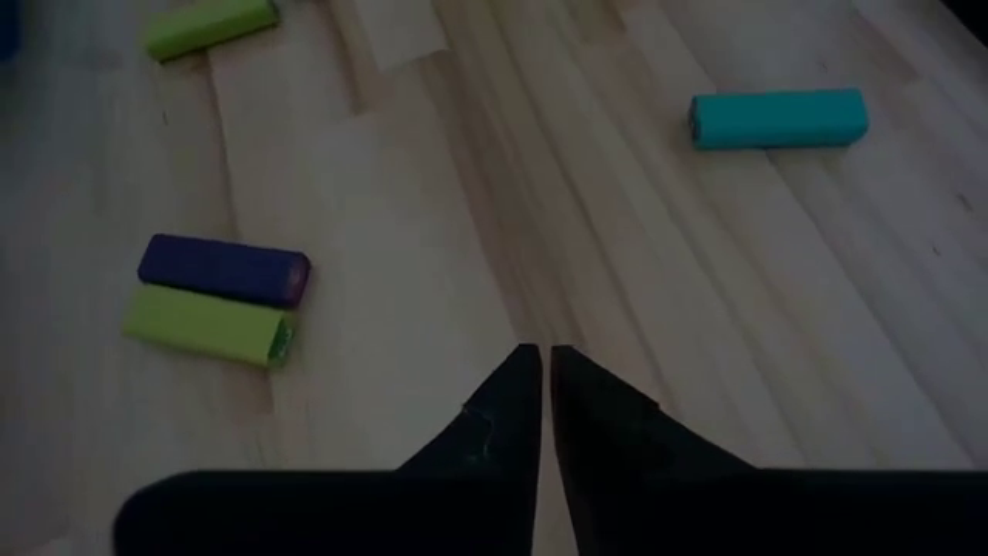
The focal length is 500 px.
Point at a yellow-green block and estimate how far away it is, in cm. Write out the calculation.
Position in the image: (218, 326)
Edges: (130, 309), (289, 341)
Apparent span = sqrt((289 - 130)**2 + (341 - 309)**2) = 162 px
Real span ~ 7.5 cm
Depth = focal length * real span / apparent span = 500 * 7.5 / 162 = 23.1 cm
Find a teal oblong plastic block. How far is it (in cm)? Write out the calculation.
Position in the image: (788, 118)
Edges: (690, 124), (868, 116)
Apparent span = sqrt((868 - 690)**2 + (124 - 116)**2) = 178 px
Real span ~ 7.8 cm
Depth = focal length * real span / apparent span = 500 * 7.8 / 178 = 21.9 cm
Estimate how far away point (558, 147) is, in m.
0.251
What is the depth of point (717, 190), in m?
0.235
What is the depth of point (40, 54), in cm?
30.8
